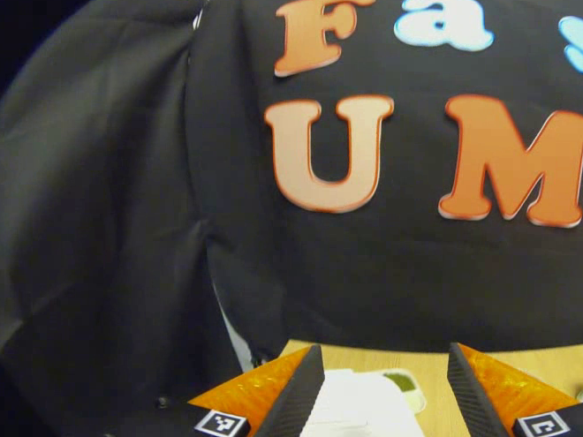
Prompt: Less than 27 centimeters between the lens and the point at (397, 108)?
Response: Nope

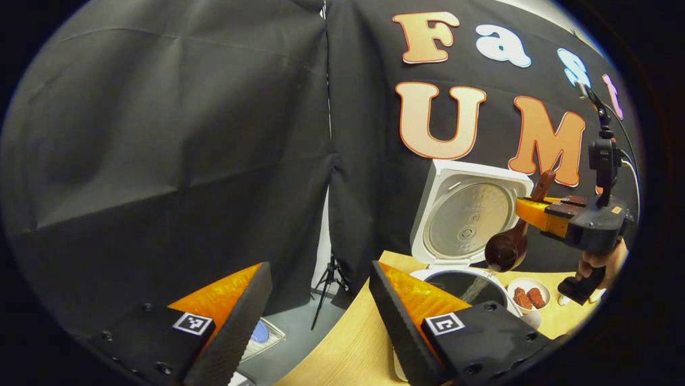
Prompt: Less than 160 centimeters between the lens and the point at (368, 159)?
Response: Yep

